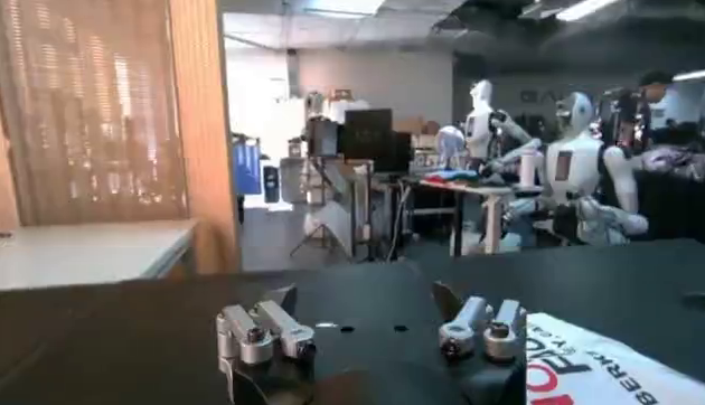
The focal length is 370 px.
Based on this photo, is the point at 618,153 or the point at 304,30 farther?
the point at 304,30

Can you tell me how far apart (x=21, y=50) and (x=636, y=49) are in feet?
24.05

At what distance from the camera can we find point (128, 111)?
1.29m

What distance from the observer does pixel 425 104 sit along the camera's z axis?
24.372 ft

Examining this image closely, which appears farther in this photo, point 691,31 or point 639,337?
point 691,31

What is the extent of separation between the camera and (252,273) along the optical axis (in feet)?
2.14

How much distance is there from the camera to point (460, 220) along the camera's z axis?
102.75 inches

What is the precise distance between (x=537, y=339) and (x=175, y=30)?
1.36 m

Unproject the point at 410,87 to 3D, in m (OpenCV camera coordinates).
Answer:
(1.130, -2.253, 7.291)

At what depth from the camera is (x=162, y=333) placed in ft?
1.48

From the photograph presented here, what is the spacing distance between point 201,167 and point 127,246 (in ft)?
1.29

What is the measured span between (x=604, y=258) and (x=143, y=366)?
802 millimetres

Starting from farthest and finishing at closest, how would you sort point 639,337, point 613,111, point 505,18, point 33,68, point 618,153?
1. point 505,18
2. point 613,111
3. point 618,153
4. point 33,68
5. point 639,337

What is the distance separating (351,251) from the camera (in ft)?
11.55

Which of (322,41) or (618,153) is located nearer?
(618,153)

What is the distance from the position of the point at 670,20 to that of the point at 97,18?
7.18 metres

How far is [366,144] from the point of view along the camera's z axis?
7.948ft

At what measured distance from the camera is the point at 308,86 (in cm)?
692.7

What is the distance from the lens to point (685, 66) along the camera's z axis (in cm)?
536.1

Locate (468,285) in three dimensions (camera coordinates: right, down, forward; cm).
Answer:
(18.7, 13.5, 59.4)

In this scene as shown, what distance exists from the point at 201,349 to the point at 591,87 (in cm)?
739.8

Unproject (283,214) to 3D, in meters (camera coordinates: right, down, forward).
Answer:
(-1.071, 0.183, 5.745)

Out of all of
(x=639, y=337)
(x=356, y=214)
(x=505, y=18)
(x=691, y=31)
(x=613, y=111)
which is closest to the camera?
(x=639, y=337)
